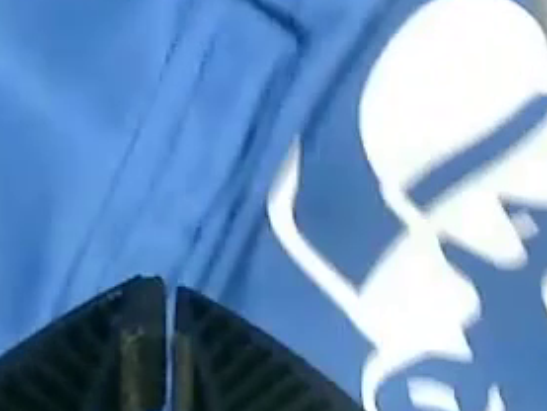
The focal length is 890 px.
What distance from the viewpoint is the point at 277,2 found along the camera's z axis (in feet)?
0.460

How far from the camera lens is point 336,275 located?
162mm

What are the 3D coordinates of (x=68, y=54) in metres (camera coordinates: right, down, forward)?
(-0.034, -0.025, 0.143)

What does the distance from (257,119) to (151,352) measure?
0.046m

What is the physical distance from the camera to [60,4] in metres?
0.139

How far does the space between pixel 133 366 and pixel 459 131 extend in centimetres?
7.0

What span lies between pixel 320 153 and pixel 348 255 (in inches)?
0.80

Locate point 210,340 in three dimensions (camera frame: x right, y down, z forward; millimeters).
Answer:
(-9, 18, 121)

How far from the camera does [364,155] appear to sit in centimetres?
15.3

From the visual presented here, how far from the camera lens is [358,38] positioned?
144 millimetres

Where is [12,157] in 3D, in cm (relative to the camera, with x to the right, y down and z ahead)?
(-4.5, -0.8, 15.2)

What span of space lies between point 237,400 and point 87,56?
6.4cm

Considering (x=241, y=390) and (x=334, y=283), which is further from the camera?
(x=334, y=283)

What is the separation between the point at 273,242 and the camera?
15.9cm

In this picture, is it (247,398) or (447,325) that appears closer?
(247,398)

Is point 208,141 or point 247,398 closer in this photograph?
point 247,398

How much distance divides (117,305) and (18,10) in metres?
0.050

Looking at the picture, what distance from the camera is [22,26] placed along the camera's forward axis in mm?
140

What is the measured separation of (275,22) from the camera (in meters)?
0.142

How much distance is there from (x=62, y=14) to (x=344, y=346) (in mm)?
79

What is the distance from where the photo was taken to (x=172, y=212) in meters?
0.154
